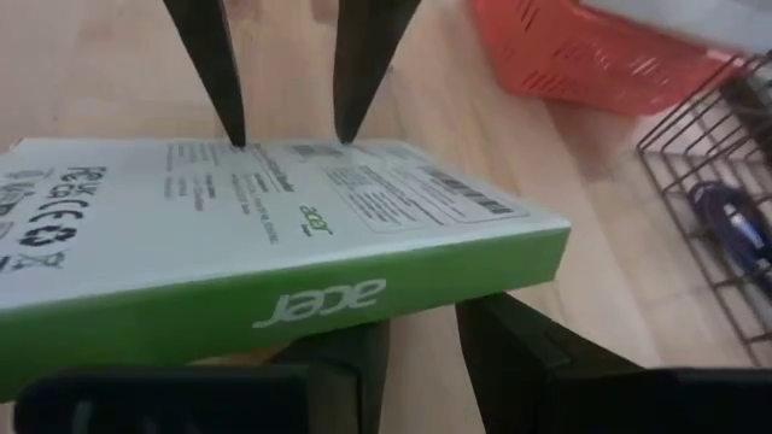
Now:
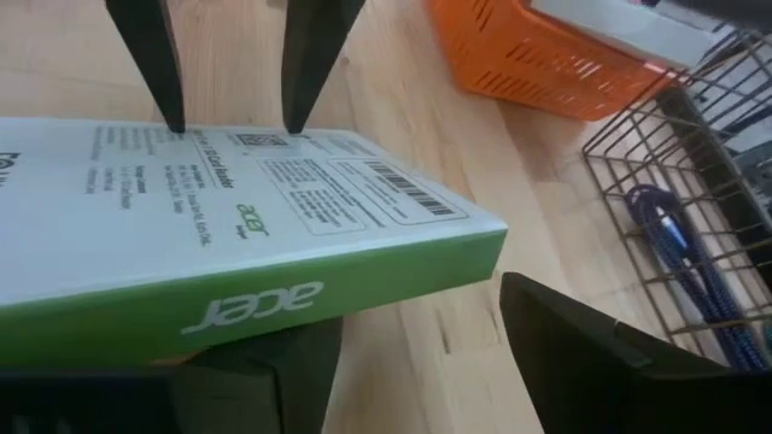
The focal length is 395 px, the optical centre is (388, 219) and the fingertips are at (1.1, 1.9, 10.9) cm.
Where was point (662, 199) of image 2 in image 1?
[731, 196]
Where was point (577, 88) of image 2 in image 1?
[629, 83]
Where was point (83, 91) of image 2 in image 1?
[155, 115]
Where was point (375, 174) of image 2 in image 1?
[430, 177]
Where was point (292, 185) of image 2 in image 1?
[350, 189]
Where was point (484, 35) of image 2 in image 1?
[530, 34]
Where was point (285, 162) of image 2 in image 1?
[341, 168]
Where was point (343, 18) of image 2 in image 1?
[393, 28]
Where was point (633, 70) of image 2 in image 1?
[693, 60]
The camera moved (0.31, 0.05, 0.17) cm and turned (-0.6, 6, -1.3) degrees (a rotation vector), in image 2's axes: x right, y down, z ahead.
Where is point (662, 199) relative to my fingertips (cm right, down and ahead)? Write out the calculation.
Match in image 1: (731, 196)
Lens distortion: small
With the camera's turn undone = (731, 196) rotated by (0.6, -6, 1.3) degrees = (665, 201)
Parallax in x = 665 − 662 = 3 px, too small to triangulate
Estimated depth ≈ 23.3 cm
Right of the camera ≈ 16.4 cm
Down from the camera ≈ -1.2 cm
Offset = (right, down, depth) − fingertips = (16.4, -1.2, 23.3) − (1.1, 1.9, 10.9) = (15.3, -3.1, 12.4) cm
Is that point where the fingertips would close? no
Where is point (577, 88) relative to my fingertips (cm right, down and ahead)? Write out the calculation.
Match in image 1: (629, 83)
Lens distortion: small
With the camera's turn undone = (629, 83) rotated by (0.6, -6, 1.3) degrees = (579, 91)
Parallax in y = 91 − 88 = 3 px, too small to triangulate
Estimated depth ≈ 22.2 cm
Right of the camera = (x − centre x) × depth / focal length = (577 − 388) × 22.2 / 395 = 10.6 cm
Down from the camera = (y − centre y) × depth / focal length = (88 − 219) × 22.2 / 395 = -7.4 cm
Offset = (right, down, depth) − fingertips = (10.6, -7.4, 22.2) − (1.1, 1.9, 10.9) = (9.5, -9.3, 11.3) cm
Is that point where the fingertips would close? no
